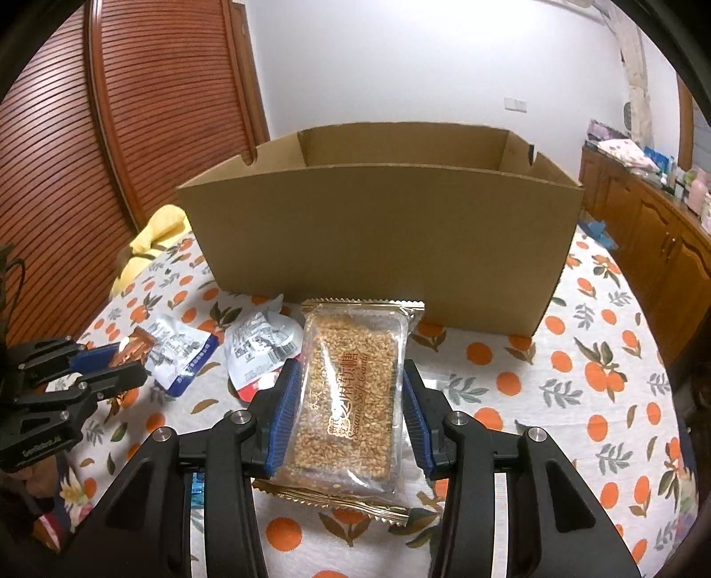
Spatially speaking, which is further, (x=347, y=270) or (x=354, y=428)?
(x=347, y=270)

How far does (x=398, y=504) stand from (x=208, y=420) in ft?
0.465

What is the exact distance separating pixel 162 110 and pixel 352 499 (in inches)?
42.66

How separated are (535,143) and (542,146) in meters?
0.065

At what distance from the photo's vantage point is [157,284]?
313mm

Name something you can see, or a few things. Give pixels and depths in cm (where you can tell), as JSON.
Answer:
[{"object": "clear sesame candy pack", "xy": [351, 396]}, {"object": "open cardboard box", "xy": [378, 240], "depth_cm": 16.6}, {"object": "orange-print cloth", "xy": [578, 356], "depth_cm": 15.3}]

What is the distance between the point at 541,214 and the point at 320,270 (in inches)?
6.05

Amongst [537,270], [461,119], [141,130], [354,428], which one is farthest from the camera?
[461,119]

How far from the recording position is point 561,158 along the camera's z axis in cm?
137.4

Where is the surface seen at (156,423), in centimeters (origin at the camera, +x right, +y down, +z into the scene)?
(-15.0, 10.0, 15.7)

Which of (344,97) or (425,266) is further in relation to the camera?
(344,97)

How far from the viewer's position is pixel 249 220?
19.0cm

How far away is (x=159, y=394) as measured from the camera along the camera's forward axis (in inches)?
7.03

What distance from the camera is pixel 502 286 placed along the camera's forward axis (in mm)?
156

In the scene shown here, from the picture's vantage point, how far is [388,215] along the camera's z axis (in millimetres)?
151

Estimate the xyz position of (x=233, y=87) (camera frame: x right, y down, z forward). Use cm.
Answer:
(-51.2, -93.0, 88.5)

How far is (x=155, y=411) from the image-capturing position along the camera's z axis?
166mm

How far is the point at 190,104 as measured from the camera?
0.709 m
